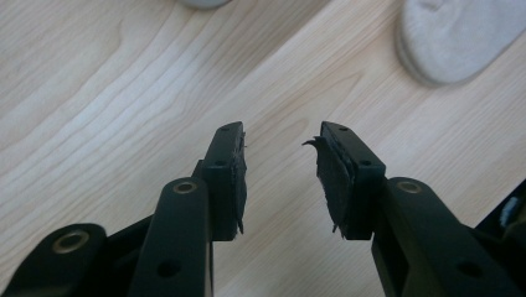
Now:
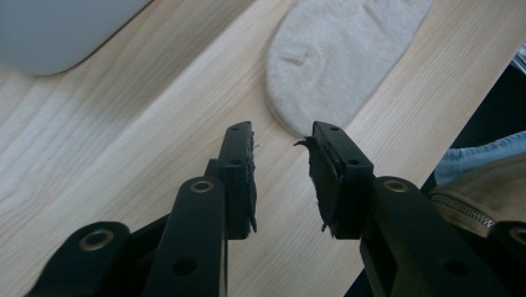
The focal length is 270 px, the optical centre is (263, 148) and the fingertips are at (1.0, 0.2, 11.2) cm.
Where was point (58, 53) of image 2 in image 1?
out of view
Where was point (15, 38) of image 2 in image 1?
out of view
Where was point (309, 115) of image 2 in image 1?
[439, 62]
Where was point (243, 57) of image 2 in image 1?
[377, 1]
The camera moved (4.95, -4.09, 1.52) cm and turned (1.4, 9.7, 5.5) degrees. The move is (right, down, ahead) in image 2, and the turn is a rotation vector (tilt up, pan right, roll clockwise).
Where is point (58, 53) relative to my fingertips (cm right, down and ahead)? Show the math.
Match in image 1: out of view, so can't triangulate
Estimated depth: about 15.1 cm
Right of the camera: about -11.6 cm
Down from the camera: about -5.4 cm
From the fingertips = (right, down, depth) - fingertips = (-11.6, -5.4, 15.1) - (1.0, 0.2, 11.2) = (-12.6, -5.6, 3.9) cm
Would closing now pinch that exact spot? no
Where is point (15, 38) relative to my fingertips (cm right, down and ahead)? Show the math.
Match in image 1: out of view, so can't triangulate
Estimated depth: about 15.0 cm
Right of the camera: about -13.9 cm
Down from the camera: about -6.2 cm
From the fingertips = (right, down, depth) - fingertips = (-13.9, -6.2, 15.0) - (1.0, 0.2, 11.2) = (-14.9, -6.4, 3.8) cm
Would closing now pinch that exact spot? no
